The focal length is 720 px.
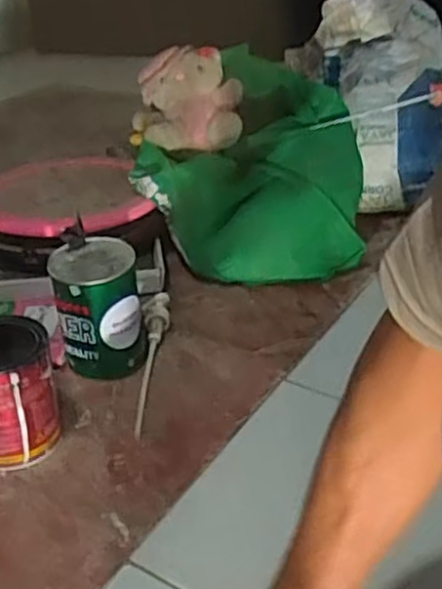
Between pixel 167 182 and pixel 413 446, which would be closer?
pixel 413 446

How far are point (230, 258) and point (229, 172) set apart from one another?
0.144m

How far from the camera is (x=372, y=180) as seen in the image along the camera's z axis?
117.5cm

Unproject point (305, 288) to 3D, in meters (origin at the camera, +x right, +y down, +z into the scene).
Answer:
(0.116, -0.008, 1.006)

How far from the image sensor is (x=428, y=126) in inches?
46.18

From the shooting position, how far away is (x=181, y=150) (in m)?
1.047

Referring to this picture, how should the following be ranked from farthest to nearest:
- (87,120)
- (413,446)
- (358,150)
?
(87,120) > (358,150) > (413,446)

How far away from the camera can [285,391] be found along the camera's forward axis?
0.826m

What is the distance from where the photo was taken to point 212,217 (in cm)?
101.6

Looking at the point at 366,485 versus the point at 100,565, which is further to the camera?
the point at 100,565

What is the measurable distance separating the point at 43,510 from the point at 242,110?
649 millimetres

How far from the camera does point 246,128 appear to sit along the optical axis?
107.5 centimetres

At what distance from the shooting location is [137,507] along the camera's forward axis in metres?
0.681

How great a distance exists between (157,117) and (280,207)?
0.220 meters

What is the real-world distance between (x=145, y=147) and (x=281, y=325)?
1.080 ft

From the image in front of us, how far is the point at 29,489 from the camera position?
0.701 metres

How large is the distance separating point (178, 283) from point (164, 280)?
0.020 m

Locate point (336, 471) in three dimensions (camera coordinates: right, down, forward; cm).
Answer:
(7.3, 11.3, 47.1)

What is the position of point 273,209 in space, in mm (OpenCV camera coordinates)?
(73, -120, 1027)

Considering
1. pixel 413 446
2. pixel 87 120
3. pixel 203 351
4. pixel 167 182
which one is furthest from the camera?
pixel 87 120

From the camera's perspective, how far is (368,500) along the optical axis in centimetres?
46.0

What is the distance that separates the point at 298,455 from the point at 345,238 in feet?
1.281
